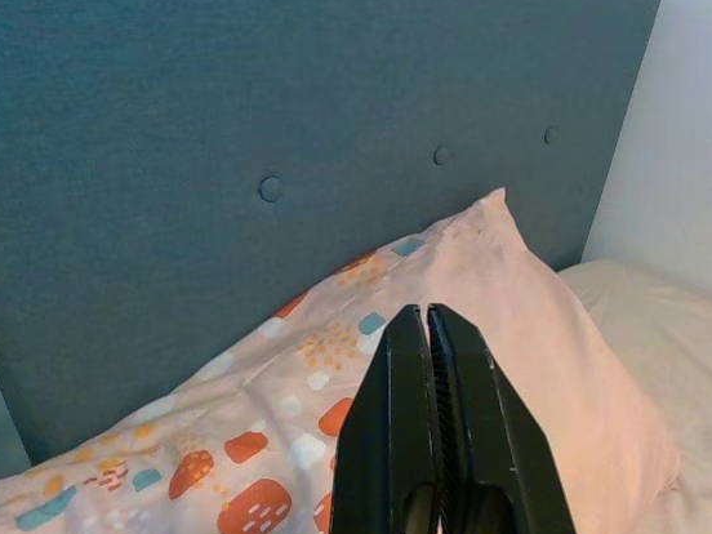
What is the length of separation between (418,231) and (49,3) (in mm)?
407

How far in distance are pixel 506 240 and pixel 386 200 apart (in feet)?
0.449

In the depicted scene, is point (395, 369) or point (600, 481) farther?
point (600, 481)

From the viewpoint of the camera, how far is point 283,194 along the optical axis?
18.20 inches

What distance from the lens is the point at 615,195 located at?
0.878 meters

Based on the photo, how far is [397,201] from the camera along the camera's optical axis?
56.2 cm

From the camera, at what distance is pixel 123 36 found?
0.332 metres

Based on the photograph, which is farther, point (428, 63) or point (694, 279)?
point (694, 279)

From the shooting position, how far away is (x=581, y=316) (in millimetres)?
502

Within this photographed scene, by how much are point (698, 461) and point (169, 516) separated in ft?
1.816

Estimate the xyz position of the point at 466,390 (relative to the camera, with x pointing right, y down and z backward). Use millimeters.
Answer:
(17, 19, -79)

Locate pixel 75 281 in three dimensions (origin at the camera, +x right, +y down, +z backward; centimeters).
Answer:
(-20.2, 1.1, -38.5)

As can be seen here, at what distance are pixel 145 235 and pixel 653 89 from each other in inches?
30.43

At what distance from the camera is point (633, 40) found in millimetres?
730

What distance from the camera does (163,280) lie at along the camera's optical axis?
42.7 centimetres

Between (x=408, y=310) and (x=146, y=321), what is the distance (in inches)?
14.81

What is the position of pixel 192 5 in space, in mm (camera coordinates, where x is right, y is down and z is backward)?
(-108, -173, -347)

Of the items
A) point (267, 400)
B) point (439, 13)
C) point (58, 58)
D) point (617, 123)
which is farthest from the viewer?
point (617, 123)

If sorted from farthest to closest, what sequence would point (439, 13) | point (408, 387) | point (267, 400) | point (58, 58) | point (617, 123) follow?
point (617, 123)
point (439, 13)
point (267, 400)
point (58, 58)
point (408, 387)

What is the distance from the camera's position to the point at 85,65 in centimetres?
32.7

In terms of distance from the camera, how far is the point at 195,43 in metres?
0.360

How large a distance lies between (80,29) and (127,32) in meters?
0.026
